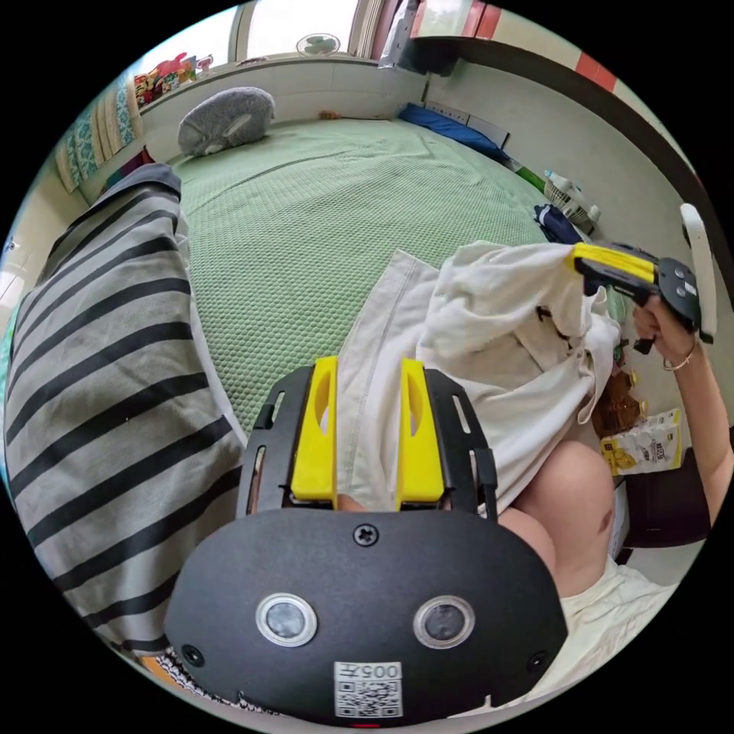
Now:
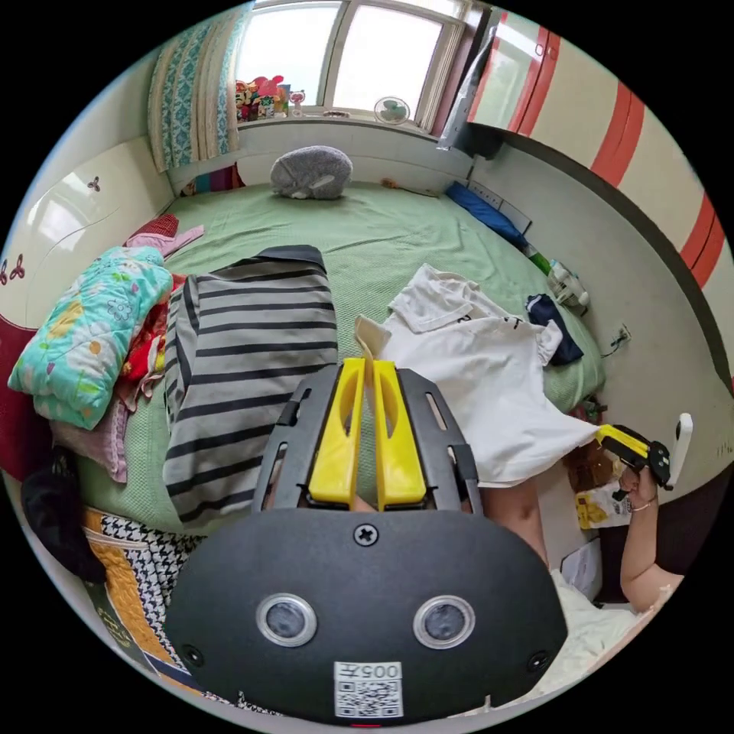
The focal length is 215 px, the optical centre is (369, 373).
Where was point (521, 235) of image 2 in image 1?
[500, 148]
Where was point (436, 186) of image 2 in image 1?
[387, 111]
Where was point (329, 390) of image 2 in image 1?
moved
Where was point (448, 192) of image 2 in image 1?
[402, 115]
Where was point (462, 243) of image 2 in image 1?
[432, 152]
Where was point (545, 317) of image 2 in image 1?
[563, 231]
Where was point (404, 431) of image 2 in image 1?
moved
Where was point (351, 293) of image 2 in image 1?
[262, 223]
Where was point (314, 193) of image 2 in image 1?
[230, 140]
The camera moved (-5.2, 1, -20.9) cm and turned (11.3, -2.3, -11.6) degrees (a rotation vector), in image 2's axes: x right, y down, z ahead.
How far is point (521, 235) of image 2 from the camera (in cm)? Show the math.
In image 1: (500, 148)
Lens distortion: too large to triangulate
Depth by eye ≈ 90.4 cm
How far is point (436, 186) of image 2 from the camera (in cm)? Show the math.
In image 1: (387, 111)
Lens distortion: too large to triangulate
Depth by eye ≈ 110.2 cm
